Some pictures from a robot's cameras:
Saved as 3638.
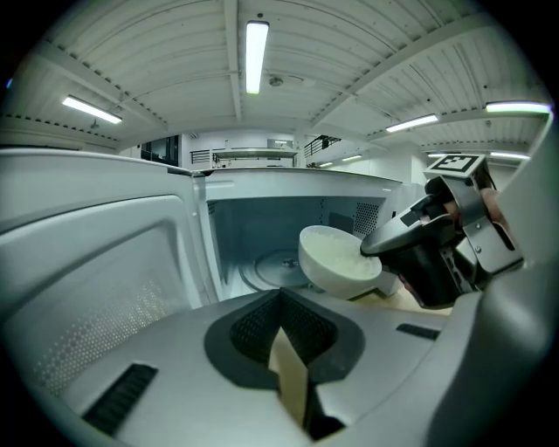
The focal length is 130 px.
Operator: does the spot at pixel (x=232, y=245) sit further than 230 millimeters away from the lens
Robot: Yes.
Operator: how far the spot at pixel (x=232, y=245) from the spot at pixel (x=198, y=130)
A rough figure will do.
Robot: A string stretched from the spot at pixel (x=232, y=245) to the spot at pixel (x=198, y=130) would measure 3899 millimeters.
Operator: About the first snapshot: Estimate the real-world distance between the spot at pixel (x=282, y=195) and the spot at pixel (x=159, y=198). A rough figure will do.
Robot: The real-world distance between the spot at pixel (x=282, y=195) and the spot at pixel (x=159, y=198) is approximately 124 millimeters.
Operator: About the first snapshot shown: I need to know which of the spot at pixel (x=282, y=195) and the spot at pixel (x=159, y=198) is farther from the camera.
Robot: Between the spot at pixel (x=282, y=195) and the spot at pixel (x=159, y=198), the more distant from the lens is the spot at pixel (x=282, y=195).
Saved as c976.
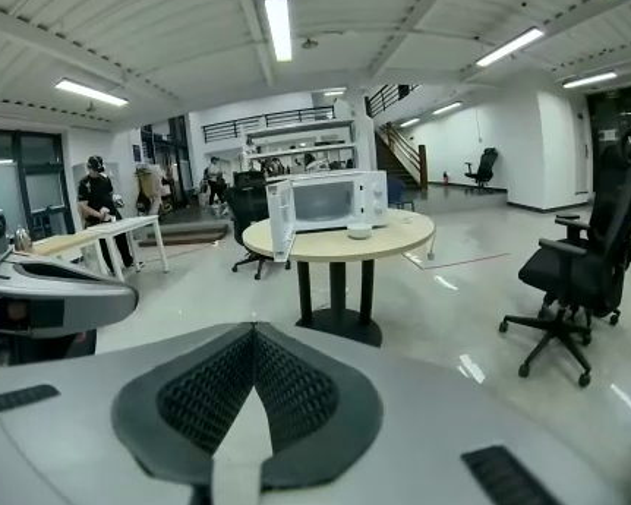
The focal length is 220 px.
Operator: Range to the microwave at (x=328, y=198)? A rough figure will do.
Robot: The camera depth at the microwave at (x=328, y=198) is 1248 millimeters.
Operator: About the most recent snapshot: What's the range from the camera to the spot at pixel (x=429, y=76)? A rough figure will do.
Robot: From the lens, the spot at pixel (x=429, y=76) is about 3586 millimeters away.
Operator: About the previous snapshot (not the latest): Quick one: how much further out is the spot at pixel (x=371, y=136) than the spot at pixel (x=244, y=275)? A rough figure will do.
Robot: The depth gap between the spot at pixel (x=244, y=275) and the farther spot at pixel (x=371, y=136) is 2984 millimeters.
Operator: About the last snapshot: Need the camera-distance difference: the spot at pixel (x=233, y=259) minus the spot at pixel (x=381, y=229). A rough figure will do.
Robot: The range offset of the spot at pixel (x=233, y=259) beyond the spot at pixel (x=381, y=229) is 1799 millimeters.
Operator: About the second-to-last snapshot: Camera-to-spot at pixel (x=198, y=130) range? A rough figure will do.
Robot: The spot at pixel (x=198, y=130) is at a depth of 2693 millimeters.
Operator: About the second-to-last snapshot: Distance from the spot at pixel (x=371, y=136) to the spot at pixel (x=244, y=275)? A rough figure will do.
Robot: Between the spot at pixel (x=244, y=275) and the spot at pixel (x=371, y=136), the distance is 5186 millimeters.
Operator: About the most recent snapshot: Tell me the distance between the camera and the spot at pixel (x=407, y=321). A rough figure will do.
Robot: Looking through the camera, the spot at pixel (x=407, y=321) is about 1627 millimeters away.
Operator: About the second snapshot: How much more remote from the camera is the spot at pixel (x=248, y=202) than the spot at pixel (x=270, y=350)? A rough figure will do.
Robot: The distance from the camera to the spot at pixel (x=248, y=202) minus the distance to the spot at pixel (x=270, y=350) comes out to 1923 millimeters.
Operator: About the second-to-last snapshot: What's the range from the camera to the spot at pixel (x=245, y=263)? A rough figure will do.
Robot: The spot at pixel (x=245, y=263) is at a depth of 332 millimeters.
